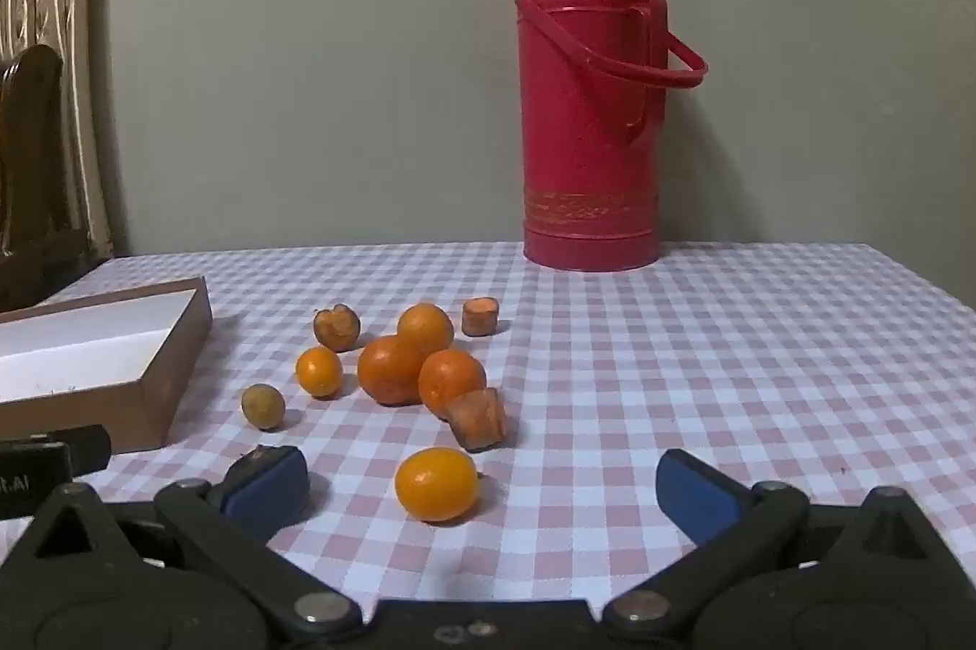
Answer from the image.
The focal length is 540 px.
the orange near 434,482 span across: 36 mm.
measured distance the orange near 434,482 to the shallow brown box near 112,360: 342 mm.
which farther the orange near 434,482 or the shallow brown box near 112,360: The shallow brown box.
